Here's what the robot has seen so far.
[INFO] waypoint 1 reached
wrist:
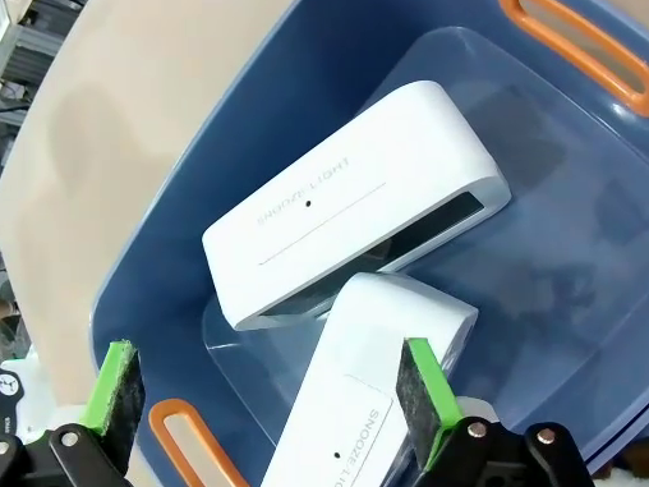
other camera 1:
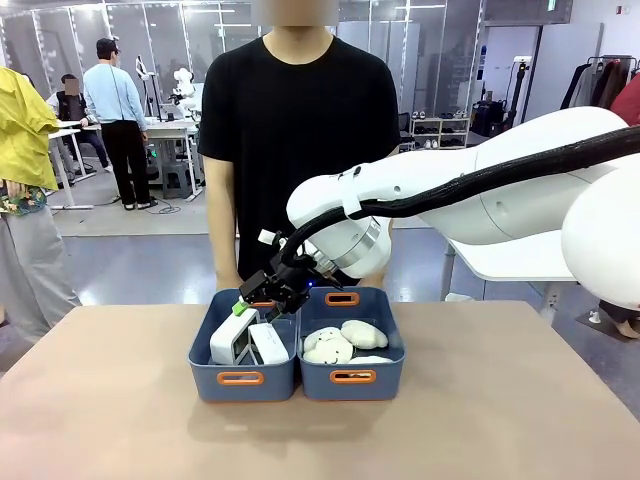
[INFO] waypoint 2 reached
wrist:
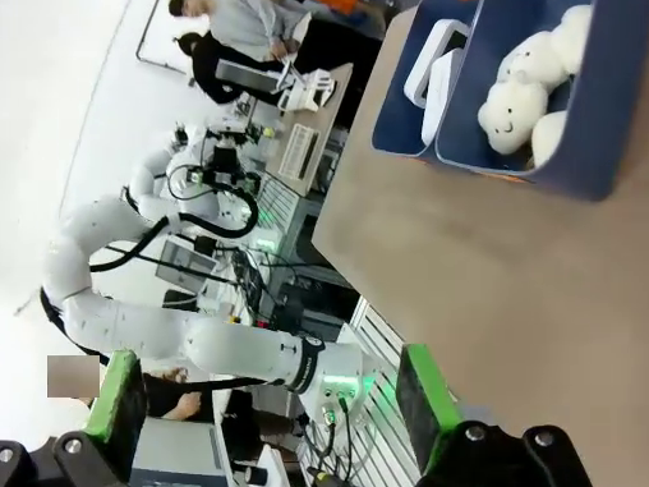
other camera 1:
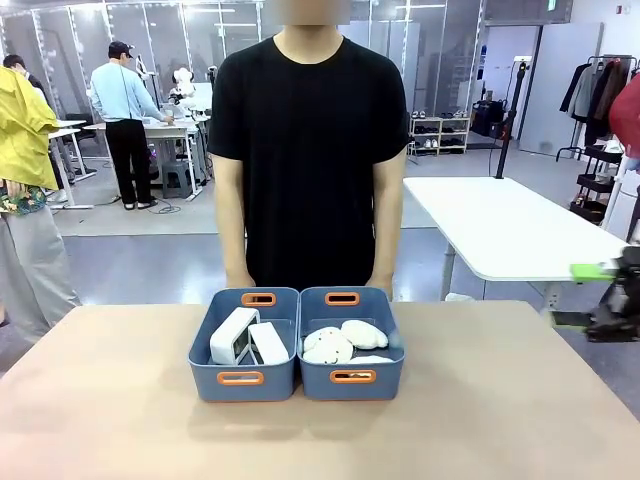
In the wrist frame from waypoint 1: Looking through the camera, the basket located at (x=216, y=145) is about 8.4 in away.
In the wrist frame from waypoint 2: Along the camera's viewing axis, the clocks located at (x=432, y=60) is 23.6 in out.
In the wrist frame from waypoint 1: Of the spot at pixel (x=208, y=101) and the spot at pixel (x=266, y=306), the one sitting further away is the spot at pixel (x=208, y=101).
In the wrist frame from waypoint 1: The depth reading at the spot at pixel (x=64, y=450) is 3.2 in.
